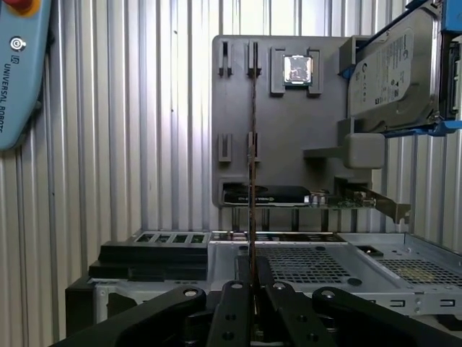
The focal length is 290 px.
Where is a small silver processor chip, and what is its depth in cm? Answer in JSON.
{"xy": [297, 70], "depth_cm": 34.5}
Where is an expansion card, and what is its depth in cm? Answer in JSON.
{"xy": [289, 197], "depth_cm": 29.4}
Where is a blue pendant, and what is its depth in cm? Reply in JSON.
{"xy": [17, 66], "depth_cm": 32.2}
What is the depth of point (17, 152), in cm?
36.0
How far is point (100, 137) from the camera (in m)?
0.359
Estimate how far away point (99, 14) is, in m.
0.352
